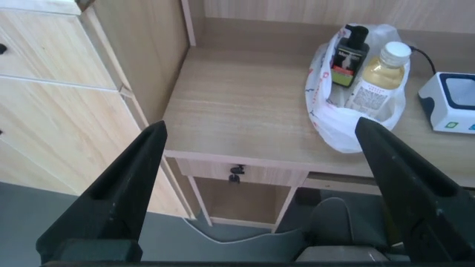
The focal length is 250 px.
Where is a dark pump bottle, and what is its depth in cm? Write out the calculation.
Pixel: (352, 47)
Edge pixels: (338, 84), (362, 26)
Size in pixels = sqrt((362 - 338)^2 + (84 - 26)^2) = 63 px
Physical size: about 13.1 cm
Distance = focal length * physical size / size in pixels = 250 * 13.1 / 63 = 52.0 cm
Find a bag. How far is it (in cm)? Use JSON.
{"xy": [334, 119], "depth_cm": 43.0}
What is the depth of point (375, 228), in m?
1.10
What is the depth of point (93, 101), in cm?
46.0
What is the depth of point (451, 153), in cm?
48.5
